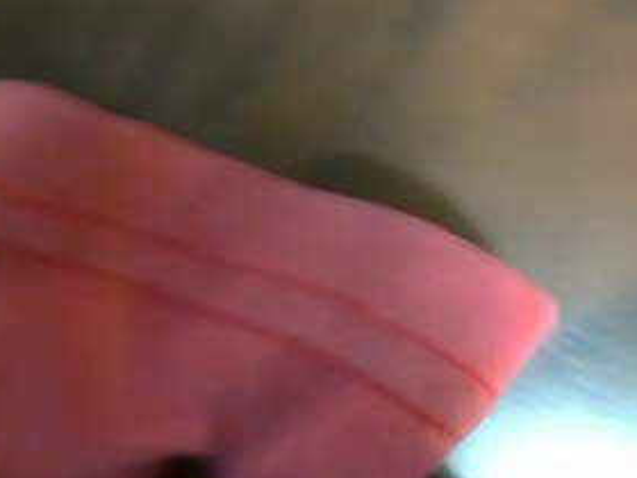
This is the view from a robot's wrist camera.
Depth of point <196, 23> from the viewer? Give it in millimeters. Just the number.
91
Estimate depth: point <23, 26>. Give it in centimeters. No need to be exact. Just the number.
9
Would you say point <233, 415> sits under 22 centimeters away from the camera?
Yes.
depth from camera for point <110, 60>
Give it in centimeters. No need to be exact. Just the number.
9
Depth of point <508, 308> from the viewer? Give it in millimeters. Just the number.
97
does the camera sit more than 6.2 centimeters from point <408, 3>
Yes.
